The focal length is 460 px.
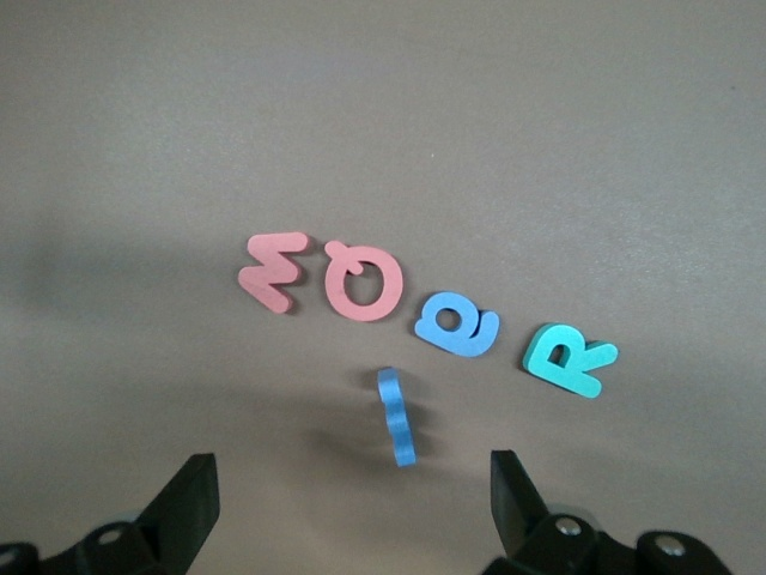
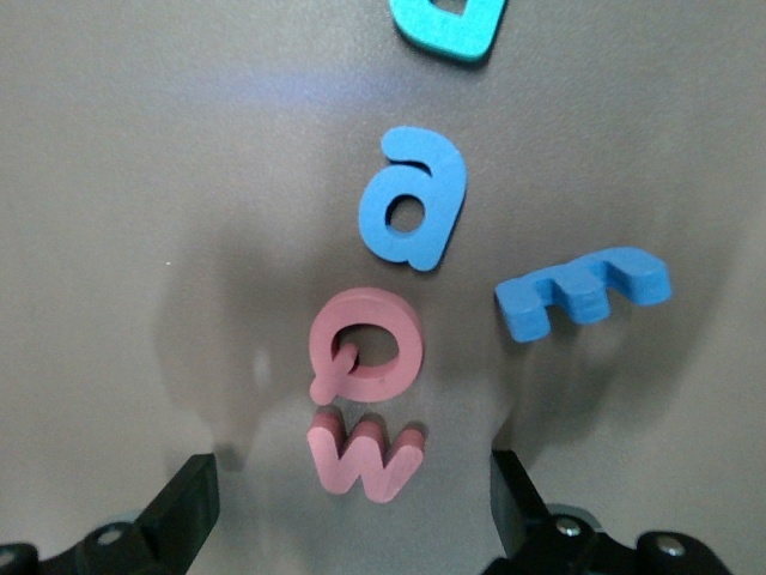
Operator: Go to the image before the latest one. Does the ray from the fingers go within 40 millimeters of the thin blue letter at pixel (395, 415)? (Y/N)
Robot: Y
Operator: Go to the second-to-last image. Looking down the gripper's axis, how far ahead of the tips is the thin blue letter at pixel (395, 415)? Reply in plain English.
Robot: Close to 22 millimeters.
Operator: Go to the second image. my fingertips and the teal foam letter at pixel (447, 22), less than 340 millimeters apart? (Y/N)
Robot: Y
